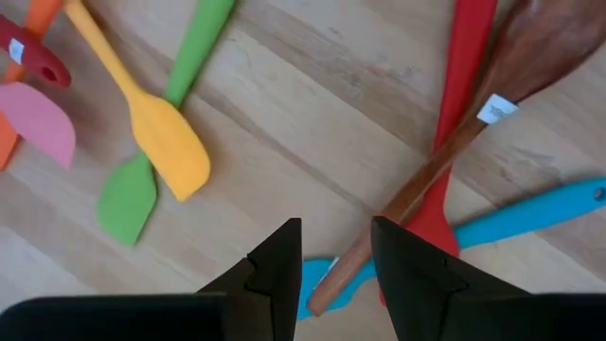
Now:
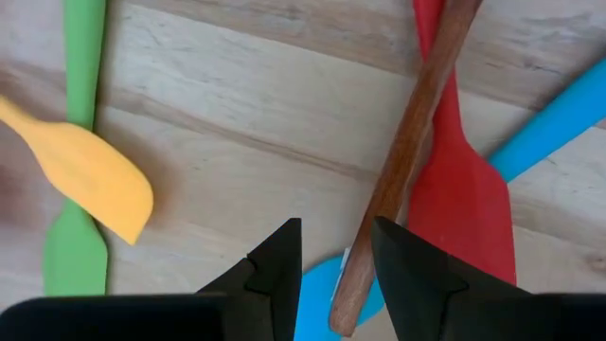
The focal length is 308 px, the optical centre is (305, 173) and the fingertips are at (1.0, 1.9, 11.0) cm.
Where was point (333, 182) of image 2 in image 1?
[344, 207]
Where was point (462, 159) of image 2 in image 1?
[435, 224]
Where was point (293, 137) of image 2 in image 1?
[323, 166]
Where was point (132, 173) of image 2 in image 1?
[198, 150]
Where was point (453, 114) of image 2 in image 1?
[440, 190]
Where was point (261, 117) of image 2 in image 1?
[306, 144]
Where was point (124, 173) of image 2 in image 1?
[193, 148]
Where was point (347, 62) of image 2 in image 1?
[381, 129]
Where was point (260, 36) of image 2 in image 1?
[327, 88]
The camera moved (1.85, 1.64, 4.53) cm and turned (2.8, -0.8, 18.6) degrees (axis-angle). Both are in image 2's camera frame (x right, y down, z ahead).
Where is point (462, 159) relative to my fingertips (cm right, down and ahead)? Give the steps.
Match in image 1: (435, 224)
Lens distortion: small
Without the rotation = (435, 224) rotated by (-2.8, 0.8, -18.6) degrees = (453, 194)
Parallax in y = 194 - 159 = 35 px
Pixels from centre = 194 - 173 = 21 px
Depth = (focal length * move down - pixels from centre * move ahead) / parallax = (308 * 1.64 - 21 * 4.53) / 35 = (505.12 - 95.13) / 35 = 409.99 / 35 = 11.7 cm
Right of the camera = (x - centre x) * depth / focal length = (462 - 305) * 11.7 / 308 = 6.0 cm
Down from the camera = (y - centre y) * depth / focal length = (159 - 173) * 11.7 / 308 = -0.5 cm
Offset = (right, down, depth) - fingertips = (6.0, -0.5, 11.7) - (1.0, 1.9, 11.0) = (5.0, -2.4, 0.7) cm
Would closing now pinch that exact spot? no
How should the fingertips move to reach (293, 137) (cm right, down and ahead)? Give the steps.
Match in image 1: (323, 166)
Lens distortion: small
Without the rotation = (323, 166) rotated by (-2.8, 0.8, -18.6) degrees = (326, 175)
Parallax in y = 175 - 137 = 38 px
Pixels from centre = 175 - 173 = 2 px
Depth = (focal length * move down - pixels from centre * move ahead) / parallax = (308 * 1.64 - 2 * 4.53) / 38 = (505.12 - 9.06) / 38 = 496.06 / 38 = 13.1 cm
Right of the camera = (x - centre x) * depth / focal length = (293 - 305) * 13.1 / 308 = -0.5 cm
Down from the camera = (y - centre y) * depth / focal length = (137 - 173) * 13.1 / 308 = -1.5 cm
Offset = (right, down, depth) - fingertips = (-0.5, -1.5, 13.1) - (1.0, 1.9, 11.0) = (-1.5, -3.4, 2.1) cm
Would closing now pinch that exact spot? no
